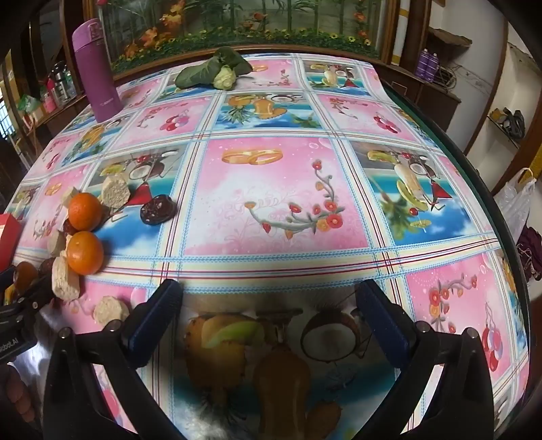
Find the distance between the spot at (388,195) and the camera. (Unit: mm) 155 millimetres
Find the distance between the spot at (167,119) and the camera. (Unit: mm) 234 millimetres
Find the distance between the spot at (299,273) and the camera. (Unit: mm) 117 millimetres
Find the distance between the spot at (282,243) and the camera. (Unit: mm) 129 millimetres
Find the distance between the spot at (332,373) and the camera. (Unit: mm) 83 millimetres
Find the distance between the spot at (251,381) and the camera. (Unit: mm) 82 millimetres
